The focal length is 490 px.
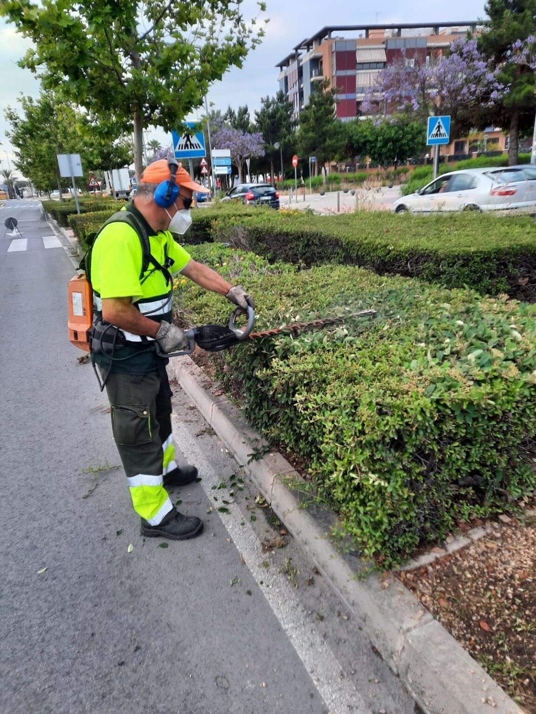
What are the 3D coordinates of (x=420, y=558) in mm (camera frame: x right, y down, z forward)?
(745, 986, 2383)

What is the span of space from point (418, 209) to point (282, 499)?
1139cm

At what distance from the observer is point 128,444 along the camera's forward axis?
2844 millimetres

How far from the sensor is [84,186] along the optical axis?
141 ft

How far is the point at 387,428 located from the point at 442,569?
2.72 feet

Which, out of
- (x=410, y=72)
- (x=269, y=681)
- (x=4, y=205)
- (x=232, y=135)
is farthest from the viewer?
(x=4, y=205)

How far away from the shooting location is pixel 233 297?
3.18m

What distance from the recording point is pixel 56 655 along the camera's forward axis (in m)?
2.25

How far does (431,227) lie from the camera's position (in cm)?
673

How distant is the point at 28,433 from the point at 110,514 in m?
1.68

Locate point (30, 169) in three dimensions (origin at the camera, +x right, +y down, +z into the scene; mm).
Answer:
(-17935, -14169, 36875)

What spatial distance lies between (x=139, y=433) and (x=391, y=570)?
1534mm

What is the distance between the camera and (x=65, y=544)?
2990mm

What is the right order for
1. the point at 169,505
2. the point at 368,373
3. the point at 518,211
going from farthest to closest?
the point at 518,211, the point at 169,505, the point at 368,373

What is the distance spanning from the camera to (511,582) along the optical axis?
2230 millimetres

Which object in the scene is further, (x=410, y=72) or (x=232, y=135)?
(x=232, y=135)

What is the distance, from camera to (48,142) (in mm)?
27156

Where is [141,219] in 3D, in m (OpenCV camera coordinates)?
(-0.70, -0.77, 2.71)

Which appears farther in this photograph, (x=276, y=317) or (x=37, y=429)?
(x=37, y=429)

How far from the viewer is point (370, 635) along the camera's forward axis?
2.17 m

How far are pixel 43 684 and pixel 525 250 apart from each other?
5412 mm

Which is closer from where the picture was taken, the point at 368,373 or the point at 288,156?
the point at 368,373

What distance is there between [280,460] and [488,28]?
101 ft
